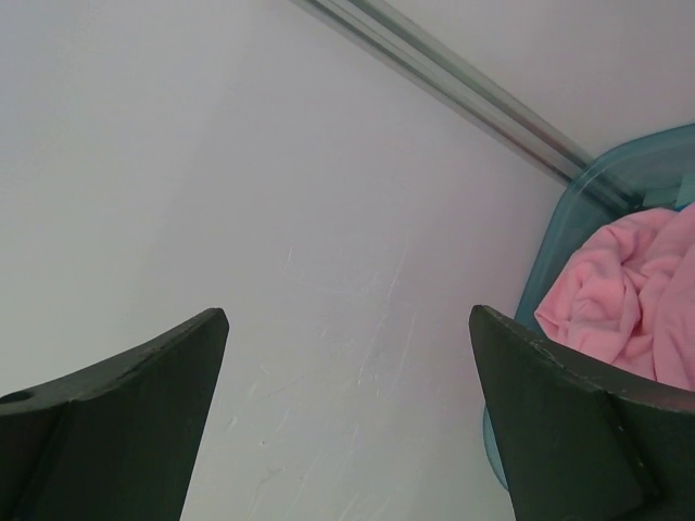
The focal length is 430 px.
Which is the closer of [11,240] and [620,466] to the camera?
[620,466]

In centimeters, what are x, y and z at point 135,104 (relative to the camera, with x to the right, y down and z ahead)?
(-16.2, -12.0, 31.6)

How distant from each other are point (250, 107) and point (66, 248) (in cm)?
17.5

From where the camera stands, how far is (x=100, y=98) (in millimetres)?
307

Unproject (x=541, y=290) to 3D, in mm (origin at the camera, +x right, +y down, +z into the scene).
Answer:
(208, 29, 461)

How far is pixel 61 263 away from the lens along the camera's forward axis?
0.977 ft

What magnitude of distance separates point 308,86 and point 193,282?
19.4 centimetres

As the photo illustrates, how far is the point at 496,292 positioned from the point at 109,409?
427 mm

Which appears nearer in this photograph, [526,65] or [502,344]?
[502,344]

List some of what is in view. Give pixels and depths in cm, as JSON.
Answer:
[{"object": "tub", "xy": [559, 233], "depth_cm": 47.0}, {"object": "bare wall", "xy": [272, 163], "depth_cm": 35.7}, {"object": "pink shirt", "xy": [630, 293], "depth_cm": 36.9}]

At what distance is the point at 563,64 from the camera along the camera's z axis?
0.36m

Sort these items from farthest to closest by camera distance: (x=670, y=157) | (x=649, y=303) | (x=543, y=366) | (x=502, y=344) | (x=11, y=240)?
1. (x=670, y=157)
2. (x=649, y=303)
3. (x=11, y=240)
4. (x=502, y=344)
5. (x=543, y=366)

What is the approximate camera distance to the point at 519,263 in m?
0.47

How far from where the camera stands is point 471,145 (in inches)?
17.25

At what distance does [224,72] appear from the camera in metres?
0.34

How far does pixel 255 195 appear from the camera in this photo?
35.2 cm

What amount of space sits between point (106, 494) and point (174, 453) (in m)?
0.03

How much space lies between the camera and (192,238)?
33.3cm
